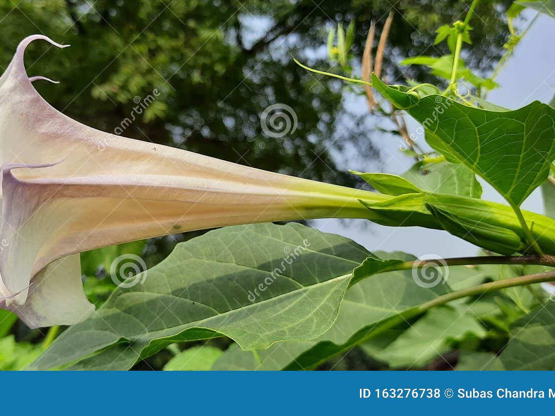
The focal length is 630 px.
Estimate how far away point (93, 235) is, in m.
0.179
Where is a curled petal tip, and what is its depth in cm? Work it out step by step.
Position in the image: (36, 37)
Endpoints: (17, 45), (69, 45)
Apparent size = 69 − 17 = 52 px
Physical size ≈ 1.4 cm
Distance from the camera = focal length × physical size ÷ apparent size = 630 × 1.4 ÷ 52 = 17.0 cm
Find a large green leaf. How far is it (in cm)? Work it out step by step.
Position in the image: (218, 296)
Endpoints: (33, 366), (368, 252)
Apparent size = √((368 − 33)² + (366 − 252)²) = 354 px
Physical size ≈ 11.4 cm
Distance from the camera = focal length × physical size ÷ apparent size = 630 × 11.4 ÷ 354 = 20.3 cm
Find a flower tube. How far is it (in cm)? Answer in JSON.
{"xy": [102, 196], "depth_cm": 17.3}
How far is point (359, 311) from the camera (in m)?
0.244
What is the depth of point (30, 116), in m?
0.173
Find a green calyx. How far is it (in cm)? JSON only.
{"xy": [476, 222], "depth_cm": 18.3}
